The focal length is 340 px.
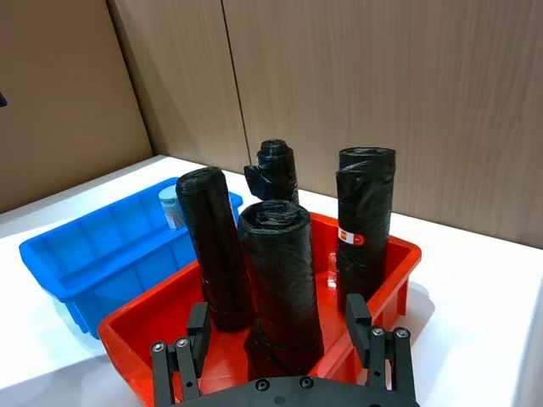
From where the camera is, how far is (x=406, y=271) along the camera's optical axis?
28.1 centimetres

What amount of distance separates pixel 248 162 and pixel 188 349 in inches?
22.38

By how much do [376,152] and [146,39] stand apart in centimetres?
67.0

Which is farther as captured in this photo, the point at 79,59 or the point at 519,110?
the point at 79,59

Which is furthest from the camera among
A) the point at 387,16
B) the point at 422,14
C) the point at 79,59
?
the point at 79,59

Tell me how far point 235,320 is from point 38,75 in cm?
70.9

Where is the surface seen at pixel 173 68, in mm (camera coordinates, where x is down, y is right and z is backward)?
(-293, -208, -716)

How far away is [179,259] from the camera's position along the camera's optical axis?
0.398 m

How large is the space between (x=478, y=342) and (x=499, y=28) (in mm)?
299

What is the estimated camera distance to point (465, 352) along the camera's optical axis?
282mm

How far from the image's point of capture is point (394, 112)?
43.4 cm

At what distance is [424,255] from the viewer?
1.324ft

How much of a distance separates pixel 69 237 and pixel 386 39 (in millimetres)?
483

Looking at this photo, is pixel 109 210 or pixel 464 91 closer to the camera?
pixel 464 91

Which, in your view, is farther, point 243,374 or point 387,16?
point 387,16

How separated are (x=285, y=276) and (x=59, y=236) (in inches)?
14.72

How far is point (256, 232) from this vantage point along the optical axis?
0.192 meters

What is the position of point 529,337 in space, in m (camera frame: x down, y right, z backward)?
(0.115, 0.224, -0.285)

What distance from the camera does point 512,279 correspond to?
1.130 ft

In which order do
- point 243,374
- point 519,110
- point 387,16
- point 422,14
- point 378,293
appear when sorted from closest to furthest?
point 378,293 < point 243,374 < point 519,110 < point 422,14 < point 387,16

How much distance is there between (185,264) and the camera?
40.7cm

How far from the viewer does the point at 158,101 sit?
0.813 metres

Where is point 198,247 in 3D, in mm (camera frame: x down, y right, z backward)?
(38, -62, -292)
